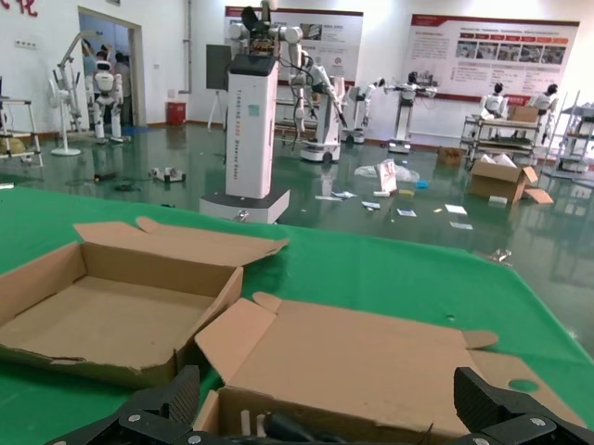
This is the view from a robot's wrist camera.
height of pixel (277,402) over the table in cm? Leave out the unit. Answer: 5.0
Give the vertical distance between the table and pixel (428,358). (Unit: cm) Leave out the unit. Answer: 2.1
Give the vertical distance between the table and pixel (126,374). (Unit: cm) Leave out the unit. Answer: 3.2
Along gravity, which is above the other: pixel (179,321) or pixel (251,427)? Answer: pixel (251,427)
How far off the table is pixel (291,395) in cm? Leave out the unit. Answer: 4.9
